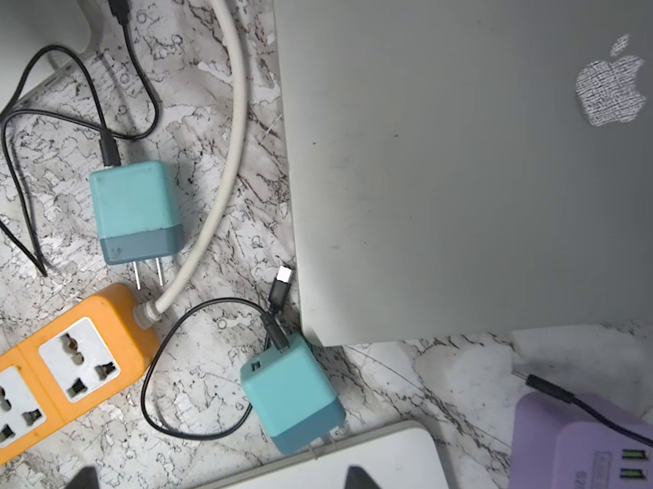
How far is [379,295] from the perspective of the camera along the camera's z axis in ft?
0.732

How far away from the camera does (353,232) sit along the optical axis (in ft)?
0.719

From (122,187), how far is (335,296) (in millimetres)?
124

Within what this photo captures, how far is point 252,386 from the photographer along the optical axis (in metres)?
0.196

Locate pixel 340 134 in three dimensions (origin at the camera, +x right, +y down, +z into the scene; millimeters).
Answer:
(4, -53, 215)

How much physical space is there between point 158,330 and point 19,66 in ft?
0.506

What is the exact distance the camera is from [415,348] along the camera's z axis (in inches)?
9.50

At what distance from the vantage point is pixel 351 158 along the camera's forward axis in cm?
21.7

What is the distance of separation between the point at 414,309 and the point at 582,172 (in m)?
0.103

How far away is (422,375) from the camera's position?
243 mm

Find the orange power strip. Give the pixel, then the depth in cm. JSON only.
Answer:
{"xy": [19, 392], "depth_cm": 16.8}

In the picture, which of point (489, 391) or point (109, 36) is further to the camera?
point (489, 391)

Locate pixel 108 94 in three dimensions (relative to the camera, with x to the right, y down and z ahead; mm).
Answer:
(-122, -80, 201)

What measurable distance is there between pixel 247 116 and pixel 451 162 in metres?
0.109

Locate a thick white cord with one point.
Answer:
(231,147)

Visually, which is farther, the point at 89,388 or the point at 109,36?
the point at 109,36

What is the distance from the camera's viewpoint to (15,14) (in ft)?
0.583

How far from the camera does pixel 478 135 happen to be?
0.751 feet

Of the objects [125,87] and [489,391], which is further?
[489,391]
